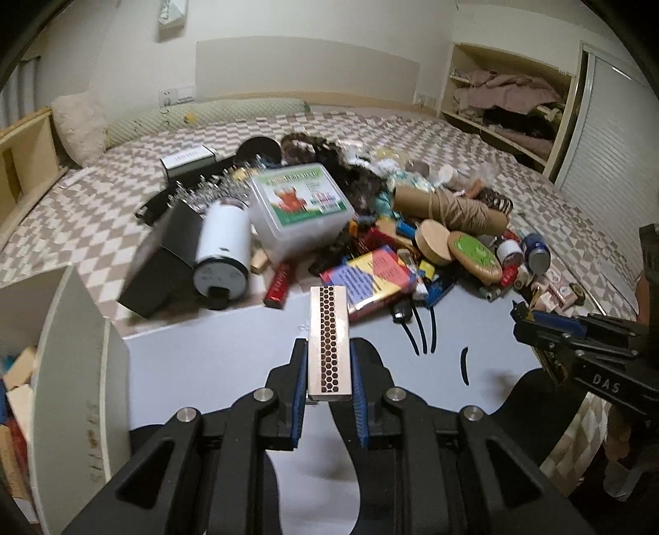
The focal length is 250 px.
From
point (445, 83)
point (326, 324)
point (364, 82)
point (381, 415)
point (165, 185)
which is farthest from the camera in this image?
point (445, 83)

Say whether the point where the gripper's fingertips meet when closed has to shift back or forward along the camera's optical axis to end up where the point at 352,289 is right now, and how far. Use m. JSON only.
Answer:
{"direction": "forward", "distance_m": 0.124}

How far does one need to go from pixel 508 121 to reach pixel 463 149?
1.773 ft

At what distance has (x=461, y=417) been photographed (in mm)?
61

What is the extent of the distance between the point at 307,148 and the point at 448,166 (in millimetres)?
334

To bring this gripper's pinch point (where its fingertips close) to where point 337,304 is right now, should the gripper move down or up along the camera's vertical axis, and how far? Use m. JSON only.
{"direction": "up", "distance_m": 0.024}

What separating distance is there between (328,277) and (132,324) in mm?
232

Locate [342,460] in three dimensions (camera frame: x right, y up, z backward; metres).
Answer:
(0.012, -0.136, -0.158)

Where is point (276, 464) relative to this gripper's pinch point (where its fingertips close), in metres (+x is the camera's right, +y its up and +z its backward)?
(-0.038, -0.102, -0.021)

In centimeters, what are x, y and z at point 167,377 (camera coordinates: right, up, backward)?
(-14.8, -8.8, -19.0)

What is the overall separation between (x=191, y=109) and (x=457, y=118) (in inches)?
56.65

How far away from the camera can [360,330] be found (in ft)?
0.812

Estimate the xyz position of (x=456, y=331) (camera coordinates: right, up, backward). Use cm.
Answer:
(14.5, -5.4, -25.4)

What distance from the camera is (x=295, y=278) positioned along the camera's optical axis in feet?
0.958

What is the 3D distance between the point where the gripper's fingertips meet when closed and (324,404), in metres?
0.090

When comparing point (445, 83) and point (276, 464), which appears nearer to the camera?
point (276, 464)

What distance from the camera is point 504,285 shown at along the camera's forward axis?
291mm

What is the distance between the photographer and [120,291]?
0.205 meters

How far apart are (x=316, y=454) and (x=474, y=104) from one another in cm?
162.4

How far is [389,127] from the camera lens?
890 millimetres

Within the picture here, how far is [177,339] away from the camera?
219 mm

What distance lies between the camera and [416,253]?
32.5 cm

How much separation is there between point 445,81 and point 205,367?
179.3 centimetres

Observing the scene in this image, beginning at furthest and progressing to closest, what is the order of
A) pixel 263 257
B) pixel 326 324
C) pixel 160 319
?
pixel 263 257 → pixel 160 319 → pixel 326 324

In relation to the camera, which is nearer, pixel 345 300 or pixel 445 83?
pixel 345 300

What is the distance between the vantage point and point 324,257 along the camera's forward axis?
0.308m

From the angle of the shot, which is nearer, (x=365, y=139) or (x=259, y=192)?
(x=259, y=192)
